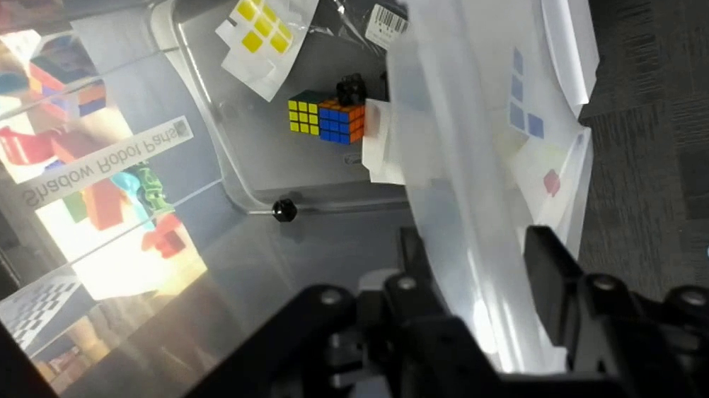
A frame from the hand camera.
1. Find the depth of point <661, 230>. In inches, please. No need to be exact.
Its depth is about 52 inches.
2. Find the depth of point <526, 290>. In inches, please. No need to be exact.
Its depth is about 6 inches.
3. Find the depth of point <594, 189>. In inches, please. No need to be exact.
Its depth is about 53 inches.
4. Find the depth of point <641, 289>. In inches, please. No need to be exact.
Its depth is about 56 inches.
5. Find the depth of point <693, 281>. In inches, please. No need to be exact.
Its depth is about 53 inches.
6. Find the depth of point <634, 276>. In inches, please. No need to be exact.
Its depth is about 55 inches.
